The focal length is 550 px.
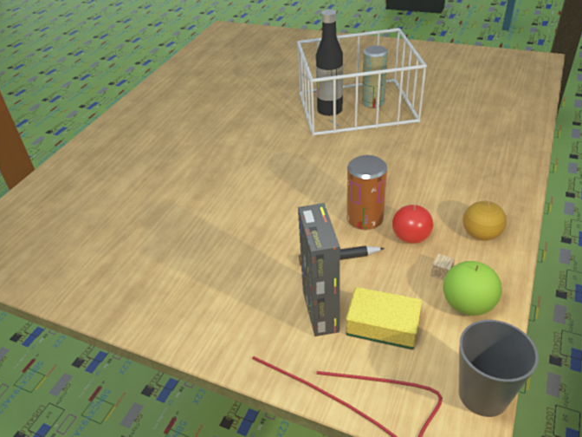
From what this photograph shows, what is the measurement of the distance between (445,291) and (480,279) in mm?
54

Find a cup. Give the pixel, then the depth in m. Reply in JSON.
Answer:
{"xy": [494, 359], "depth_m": 0.738}

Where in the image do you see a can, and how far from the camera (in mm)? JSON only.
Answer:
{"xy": [366, 192], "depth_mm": 930}

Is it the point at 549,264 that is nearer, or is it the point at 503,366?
the point at 503,366

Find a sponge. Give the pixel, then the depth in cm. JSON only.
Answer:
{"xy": [384, 317], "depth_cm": 79.4}

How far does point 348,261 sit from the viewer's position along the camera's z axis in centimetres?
93.7

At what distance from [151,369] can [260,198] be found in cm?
82.3

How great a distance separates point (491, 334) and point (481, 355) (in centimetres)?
4.1

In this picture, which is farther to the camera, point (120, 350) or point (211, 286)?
point (211, 286)

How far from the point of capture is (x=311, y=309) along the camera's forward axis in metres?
0.808

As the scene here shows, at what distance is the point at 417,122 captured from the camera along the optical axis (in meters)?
1.246

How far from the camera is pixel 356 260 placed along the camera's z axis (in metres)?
0.938

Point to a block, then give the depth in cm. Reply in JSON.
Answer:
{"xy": [442, 266], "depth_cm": 88.1}

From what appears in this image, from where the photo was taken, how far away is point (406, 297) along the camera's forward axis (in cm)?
82.0

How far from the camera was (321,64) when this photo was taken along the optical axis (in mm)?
1212

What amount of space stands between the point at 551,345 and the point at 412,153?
0.851 m

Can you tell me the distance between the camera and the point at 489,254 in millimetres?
933

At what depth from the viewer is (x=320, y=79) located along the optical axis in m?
1.141

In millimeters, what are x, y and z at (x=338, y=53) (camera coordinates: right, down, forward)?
(102, -357, 1200)

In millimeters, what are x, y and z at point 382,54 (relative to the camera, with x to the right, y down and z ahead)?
(199, -359, 1217)
